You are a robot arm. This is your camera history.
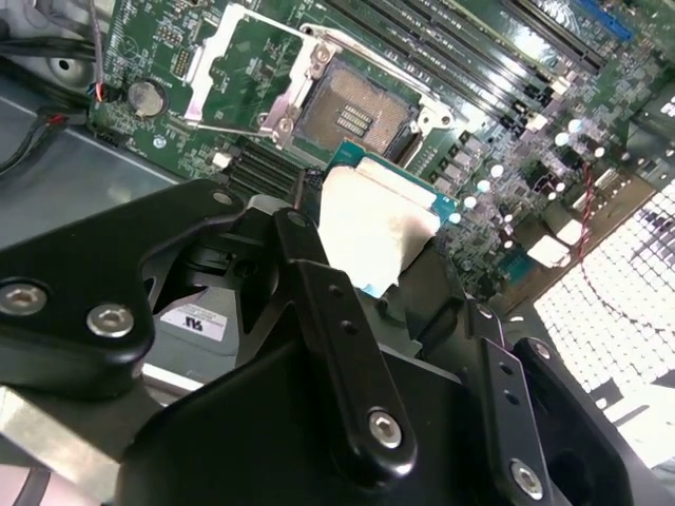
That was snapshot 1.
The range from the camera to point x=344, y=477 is 6 centimetres.
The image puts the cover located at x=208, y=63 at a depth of 19 centimetres.
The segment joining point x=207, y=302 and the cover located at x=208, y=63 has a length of 11 centimetres.
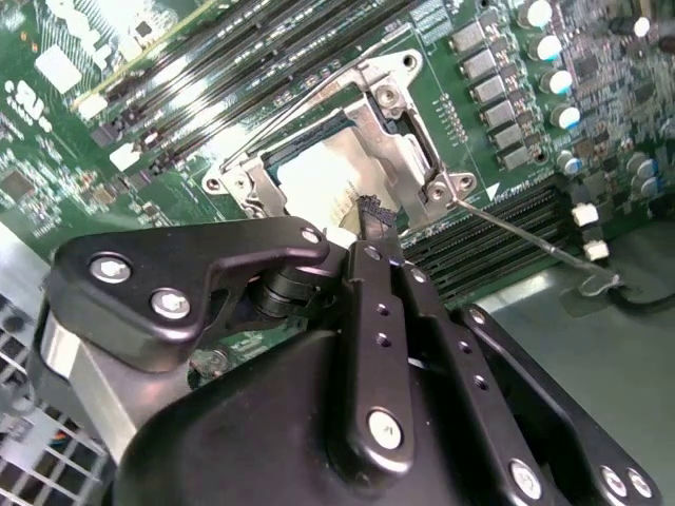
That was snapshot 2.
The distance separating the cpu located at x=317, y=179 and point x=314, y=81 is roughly 4 centimetres.
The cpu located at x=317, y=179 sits 17 centimetres from the camera.
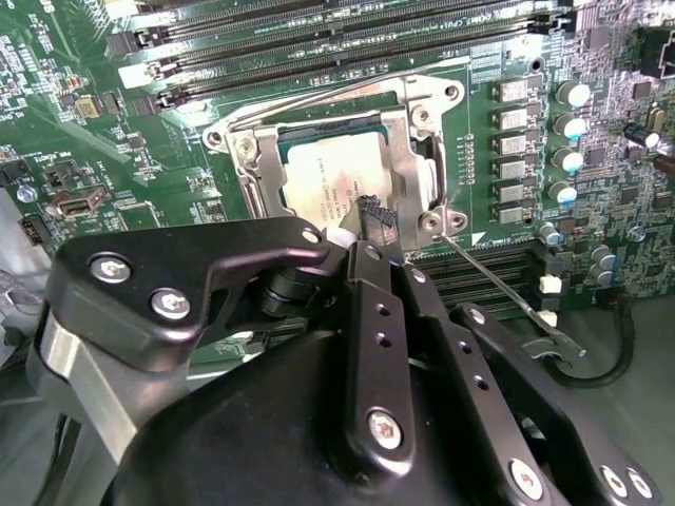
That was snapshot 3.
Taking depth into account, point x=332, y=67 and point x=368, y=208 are 5 centimetres apart.
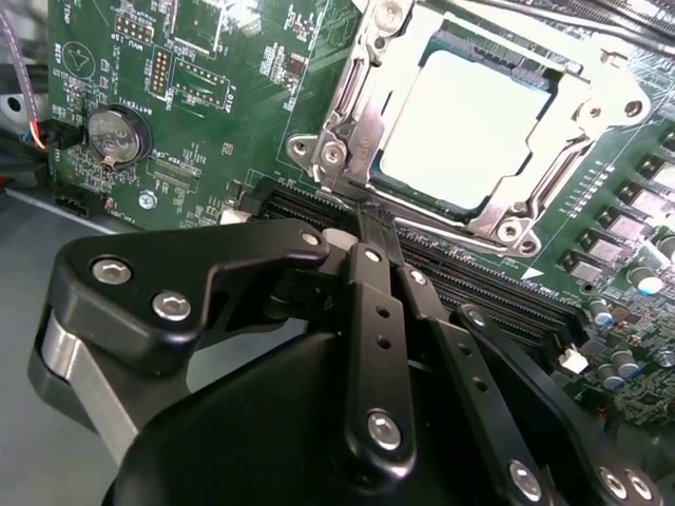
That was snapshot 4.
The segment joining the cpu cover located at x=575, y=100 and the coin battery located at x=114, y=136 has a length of 16 centimetres.
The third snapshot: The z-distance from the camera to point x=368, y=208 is 15 centimetres.
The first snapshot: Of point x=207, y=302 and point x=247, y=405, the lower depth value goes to point x=247, y=405.
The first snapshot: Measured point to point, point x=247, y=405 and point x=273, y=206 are 7 centimetres apart.
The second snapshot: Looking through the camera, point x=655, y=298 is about 17 centimetres away.
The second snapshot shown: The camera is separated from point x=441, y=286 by 21 centimetres.
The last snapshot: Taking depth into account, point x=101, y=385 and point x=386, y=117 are 11 centimetres apart.
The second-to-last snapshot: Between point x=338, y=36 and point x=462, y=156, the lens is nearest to point x=338, y=36.
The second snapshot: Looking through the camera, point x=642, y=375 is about 15 centimetres away.
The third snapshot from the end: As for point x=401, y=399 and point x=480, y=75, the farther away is point x=480, y=75.
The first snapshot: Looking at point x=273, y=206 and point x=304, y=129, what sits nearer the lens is point x=273, y=206.
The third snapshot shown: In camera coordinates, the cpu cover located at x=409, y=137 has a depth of 16 centimetres.
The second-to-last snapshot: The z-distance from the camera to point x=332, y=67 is 15 centimetres.
